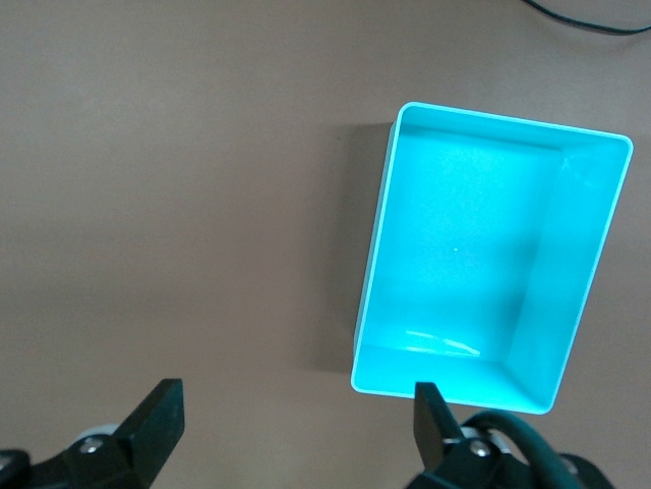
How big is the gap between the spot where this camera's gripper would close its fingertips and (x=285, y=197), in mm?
365

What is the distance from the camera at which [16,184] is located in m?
0.500

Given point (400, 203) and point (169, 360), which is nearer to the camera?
point (400, 203)

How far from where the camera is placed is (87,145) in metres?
0.489

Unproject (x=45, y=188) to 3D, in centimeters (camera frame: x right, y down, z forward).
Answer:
(-36.4, -7.3, 50.1)

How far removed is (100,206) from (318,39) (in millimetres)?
347

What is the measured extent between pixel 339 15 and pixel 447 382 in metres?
0.466

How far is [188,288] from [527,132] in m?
0.461

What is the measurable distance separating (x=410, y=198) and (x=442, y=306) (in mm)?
156

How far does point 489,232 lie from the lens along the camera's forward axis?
20.32 inches

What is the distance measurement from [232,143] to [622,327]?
0.586m

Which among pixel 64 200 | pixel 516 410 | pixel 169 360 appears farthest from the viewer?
pixel 169 360

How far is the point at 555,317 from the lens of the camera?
1.582ft

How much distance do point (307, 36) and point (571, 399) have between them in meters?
0.616

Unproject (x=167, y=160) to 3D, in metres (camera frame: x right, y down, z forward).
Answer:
(-0.203, -0.108, 0.494)

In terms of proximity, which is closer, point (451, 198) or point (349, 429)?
point (451, 198)

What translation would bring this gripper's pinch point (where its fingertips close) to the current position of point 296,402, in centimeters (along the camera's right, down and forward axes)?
(-3.5, 16.7, 40.5)

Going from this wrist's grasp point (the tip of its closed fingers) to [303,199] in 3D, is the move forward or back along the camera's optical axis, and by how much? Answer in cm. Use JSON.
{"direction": "forward", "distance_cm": 34.1}

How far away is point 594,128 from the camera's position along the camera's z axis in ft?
1.601

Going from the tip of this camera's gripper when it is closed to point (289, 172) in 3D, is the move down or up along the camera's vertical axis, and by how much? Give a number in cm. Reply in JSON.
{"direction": "up", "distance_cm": 15.2}

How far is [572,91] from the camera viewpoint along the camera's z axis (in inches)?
18.82

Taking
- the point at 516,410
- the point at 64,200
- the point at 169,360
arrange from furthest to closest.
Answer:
the point at 169,360, the point at 64,200, the point at 516,410

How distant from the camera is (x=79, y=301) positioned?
53.4cm

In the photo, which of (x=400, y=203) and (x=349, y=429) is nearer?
(x=400, y=203)

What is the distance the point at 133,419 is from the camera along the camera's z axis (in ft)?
0.392

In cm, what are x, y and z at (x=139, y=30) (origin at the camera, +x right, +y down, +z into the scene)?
(-22.3, -25.6, 46.1)

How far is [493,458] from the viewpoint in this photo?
0.100 m
